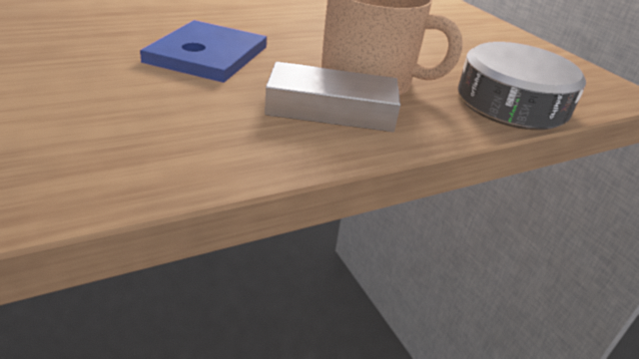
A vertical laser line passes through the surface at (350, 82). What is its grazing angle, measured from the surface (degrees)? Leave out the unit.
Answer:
90
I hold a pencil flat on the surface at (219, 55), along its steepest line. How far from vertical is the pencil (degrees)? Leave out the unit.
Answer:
90
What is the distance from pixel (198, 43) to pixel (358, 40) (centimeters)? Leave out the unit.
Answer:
13.1
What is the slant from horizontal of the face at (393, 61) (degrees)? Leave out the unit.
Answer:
89
